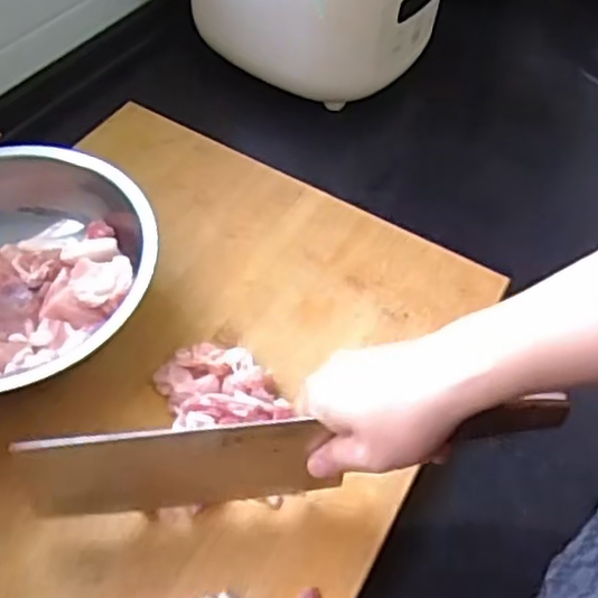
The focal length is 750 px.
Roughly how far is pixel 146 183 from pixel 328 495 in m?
0.295

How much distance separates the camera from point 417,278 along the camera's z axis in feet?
1.933

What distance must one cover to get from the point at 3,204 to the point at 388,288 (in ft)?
1.038

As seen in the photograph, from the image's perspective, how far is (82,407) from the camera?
1.666 ft

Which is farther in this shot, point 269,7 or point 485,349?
point 269,7

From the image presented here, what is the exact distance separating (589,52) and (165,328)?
688 mm

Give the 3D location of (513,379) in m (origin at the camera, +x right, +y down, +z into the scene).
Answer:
(0.101, 0.034, 0.367)

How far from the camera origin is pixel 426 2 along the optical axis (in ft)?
2.105

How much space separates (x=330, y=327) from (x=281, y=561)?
6.22 inches

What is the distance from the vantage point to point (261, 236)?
604mm

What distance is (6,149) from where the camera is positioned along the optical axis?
0.555 metres

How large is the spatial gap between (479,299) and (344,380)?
0.210 meters

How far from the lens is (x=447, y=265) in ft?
1.959

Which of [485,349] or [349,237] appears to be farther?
[349,237]

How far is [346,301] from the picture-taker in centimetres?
57.4

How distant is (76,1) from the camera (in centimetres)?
68.2

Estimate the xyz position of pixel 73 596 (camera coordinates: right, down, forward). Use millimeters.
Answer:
(-125, 159, 452)

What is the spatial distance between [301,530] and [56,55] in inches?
19.24

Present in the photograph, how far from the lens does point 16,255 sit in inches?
21.76

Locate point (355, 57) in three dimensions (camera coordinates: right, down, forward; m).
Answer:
(0.051, -0.217, 0.641)
